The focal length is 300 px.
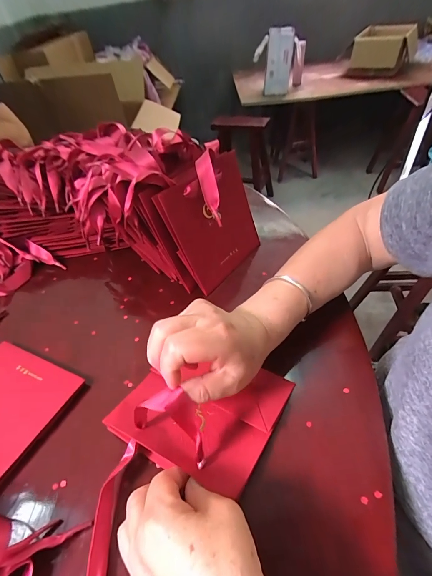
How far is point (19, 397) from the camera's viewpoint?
1.033 ft

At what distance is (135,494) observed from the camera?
0.209 meters

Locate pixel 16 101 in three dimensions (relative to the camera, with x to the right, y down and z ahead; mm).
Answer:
(-792, -719, 1285)

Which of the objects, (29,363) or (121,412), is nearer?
(121,412)

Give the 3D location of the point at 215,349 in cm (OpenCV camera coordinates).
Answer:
(-0.1, 4.8, 22.1)

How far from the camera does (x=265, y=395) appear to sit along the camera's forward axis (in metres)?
0.290

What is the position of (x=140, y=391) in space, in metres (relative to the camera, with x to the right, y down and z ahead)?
(-0.078, 0.108, 0.295)

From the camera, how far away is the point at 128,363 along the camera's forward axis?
347 mm

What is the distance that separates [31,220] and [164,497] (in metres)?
0.473

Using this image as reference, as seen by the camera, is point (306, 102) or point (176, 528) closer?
point (176, 528)

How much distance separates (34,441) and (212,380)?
0.650 ft

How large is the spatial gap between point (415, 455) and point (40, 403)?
0.372 meters

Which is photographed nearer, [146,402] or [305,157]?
[146,402]

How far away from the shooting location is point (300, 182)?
2603mm

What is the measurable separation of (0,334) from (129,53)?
251.5 centimetres

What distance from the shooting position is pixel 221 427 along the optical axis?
26.2cm

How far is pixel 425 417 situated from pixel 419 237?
157 millimetres

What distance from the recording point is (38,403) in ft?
1.011

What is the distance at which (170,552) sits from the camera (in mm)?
158

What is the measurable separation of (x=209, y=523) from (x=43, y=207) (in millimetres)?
497

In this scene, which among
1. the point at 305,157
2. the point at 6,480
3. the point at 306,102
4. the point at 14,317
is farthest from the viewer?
the point at 305,157

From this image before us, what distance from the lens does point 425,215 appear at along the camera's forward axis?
26.7cm

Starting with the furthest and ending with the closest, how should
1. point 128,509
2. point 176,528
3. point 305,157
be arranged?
point 305,157, point 128,509, point 176,528
